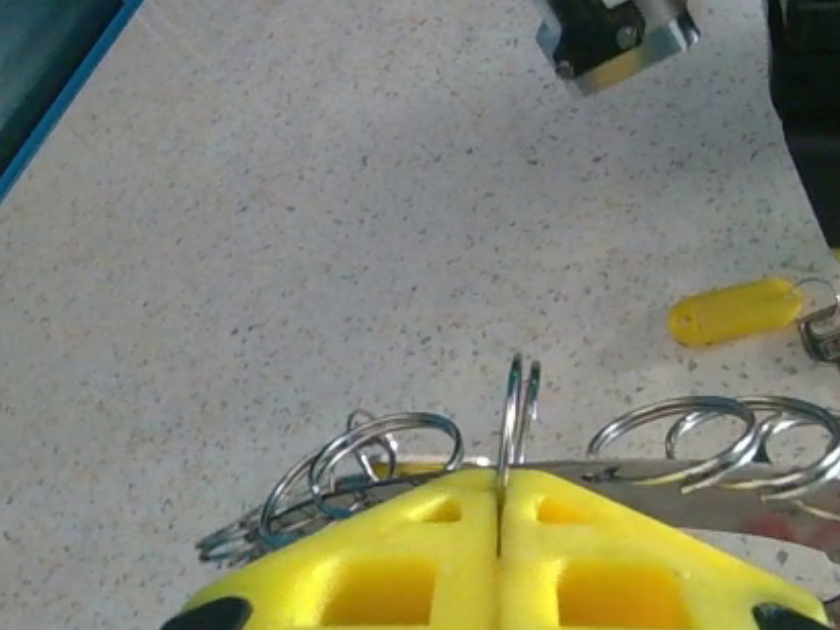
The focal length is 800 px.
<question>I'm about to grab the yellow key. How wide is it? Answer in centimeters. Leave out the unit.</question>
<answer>1.9</answer>
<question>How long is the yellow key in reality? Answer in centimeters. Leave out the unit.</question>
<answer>4.9</answer>
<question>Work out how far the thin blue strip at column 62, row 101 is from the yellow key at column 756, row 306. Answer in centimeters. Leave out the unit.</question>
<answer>53.5</answer>
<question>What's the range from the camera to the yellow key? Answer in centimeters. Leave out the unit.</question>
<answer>29.2</answer>
